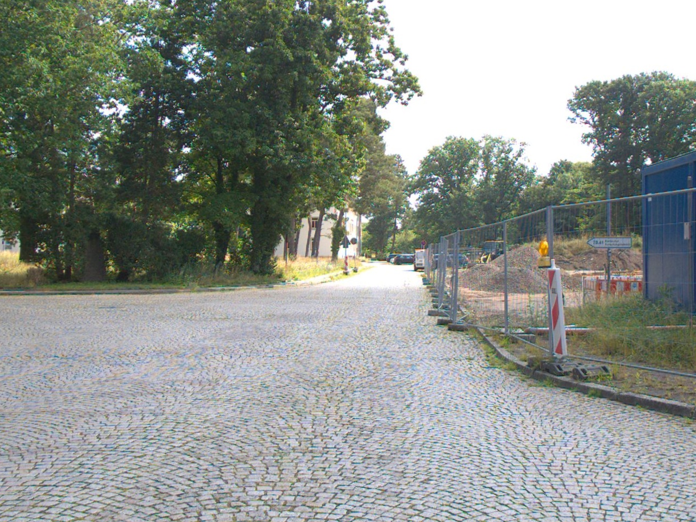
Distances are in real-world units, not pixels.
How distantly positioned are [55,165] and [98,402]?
33.1m

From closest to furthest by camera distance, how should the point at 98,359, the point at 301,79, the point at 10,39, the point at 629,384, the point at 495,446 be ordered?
the point at 495,446 → the point at 629,384 → the point at 98,359 → the point at 10,39 → the point at 301,79

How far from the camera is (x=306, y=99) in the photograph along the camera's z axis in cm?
4061

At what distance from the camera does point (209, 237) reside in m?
45.0

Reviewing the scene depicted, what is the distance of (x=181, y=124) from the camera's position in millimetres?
43286

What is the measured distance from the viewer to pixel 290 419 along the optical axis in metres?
8.25

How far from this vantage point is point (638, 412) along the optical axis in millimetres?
8732

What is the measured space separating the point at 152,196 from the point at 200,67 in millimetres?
7276

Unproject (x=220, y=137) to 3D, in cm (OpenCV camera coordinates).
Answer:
(-570, -530, 3932)

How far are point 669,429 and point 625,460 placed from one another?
1.37 metres

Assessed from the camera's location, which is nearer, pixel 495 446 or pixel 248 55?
pixel 495 446

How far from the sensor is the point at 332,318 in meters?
21.2

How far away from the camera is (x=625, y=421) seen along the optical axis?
27.4ft

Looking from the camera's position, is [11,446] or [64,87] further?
[64,87]

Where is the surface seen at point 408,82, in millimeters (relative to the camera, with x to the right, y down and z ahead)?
(3292, -9205, 47337)

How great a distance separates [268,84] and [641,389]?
118 ft

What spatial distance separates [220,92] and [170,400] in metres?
34.1

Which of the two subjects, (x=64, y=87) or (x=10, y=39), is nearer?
(x=10, y=39)

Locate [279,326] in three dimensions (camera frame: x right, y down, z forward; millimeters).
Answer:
(-1473, 1334, 18882)

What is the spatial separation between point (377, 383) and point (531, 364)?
2352 mm

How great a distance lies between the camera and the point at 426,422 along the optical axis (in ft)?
27.1

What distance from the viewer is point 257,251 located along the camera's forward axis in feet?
156

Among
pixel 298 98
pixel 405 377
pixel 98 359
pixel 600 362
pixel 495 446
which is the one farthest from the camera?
pixel 298 98
